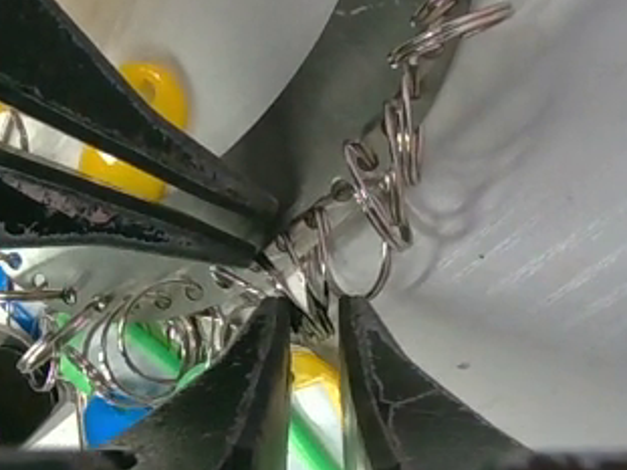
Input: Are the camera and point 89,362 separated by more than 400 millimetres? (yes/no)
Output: No.
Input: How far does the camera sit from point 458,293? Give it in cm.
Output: About 14.9 centimetres.
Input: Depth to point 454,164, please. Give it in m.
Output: Estimated at 0.145 metres.
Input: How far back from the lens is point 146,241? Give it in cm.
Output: 13.2 centimetres.
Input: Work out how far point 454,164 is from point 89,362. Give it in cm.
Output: roughly 9.8 centimetres
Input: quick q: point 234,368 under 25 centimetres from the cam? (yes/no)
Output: Yes.
